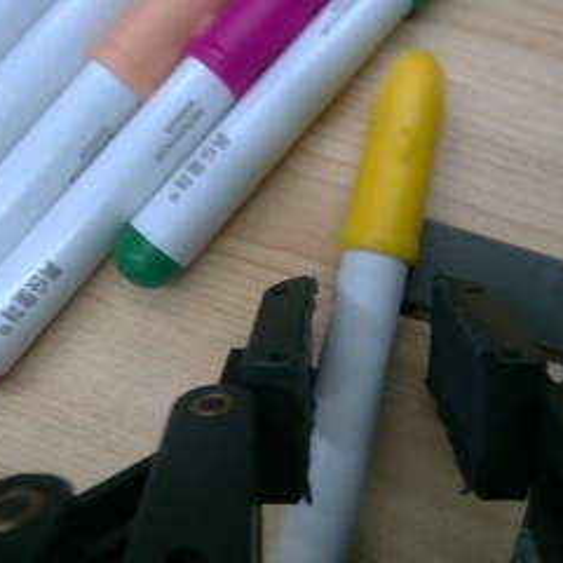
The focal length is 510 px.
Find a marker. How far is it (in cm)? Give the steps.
Position in the image: (15, 306)
Opposite edges: (92, 161), (140, 203)
Size in the image = sqrt((140 - 92)^2 + (203 - 161)^2) = 64 px
True size: about 1.4 cm
Depth = focal length * true size / size in the image = 510 * 1.4 / 64 = 11.2 cm
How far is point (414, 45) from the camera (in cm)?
12.7
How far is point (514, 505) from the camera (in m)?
0.11
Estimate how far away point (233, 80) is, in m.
0.12
